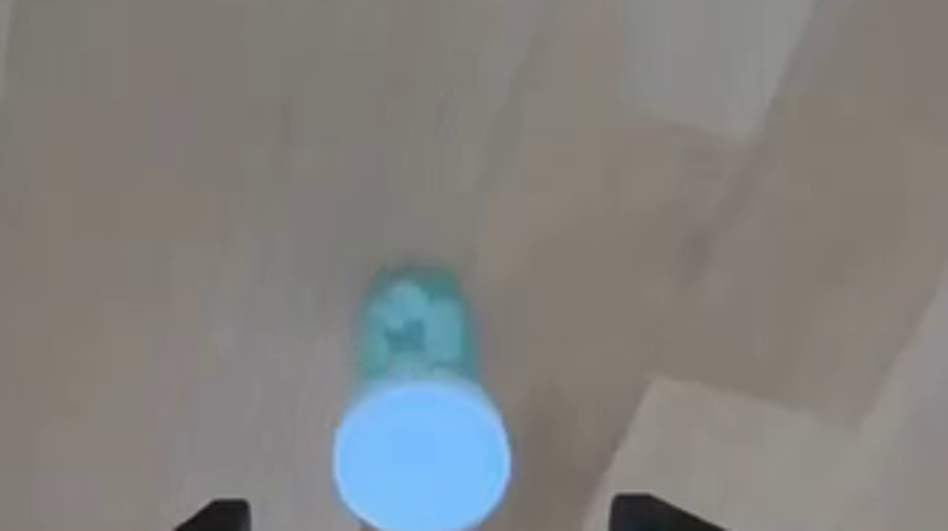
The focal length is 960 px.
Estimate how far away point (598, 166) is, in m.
0.184
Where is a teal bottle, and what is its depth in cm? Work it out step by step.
Pixel: (423, 452)
Edge pixels: (349, 402), (494, 402)
Size in pixels = 494 - 349 = 145 px
True size ~ 2.1 cm
Depth = focal length * true size / size in pixels = 960 * 2.1 / 145 = 13.9 cm
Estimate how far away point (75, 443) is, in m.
0.214
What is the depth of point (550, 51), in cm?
17.6
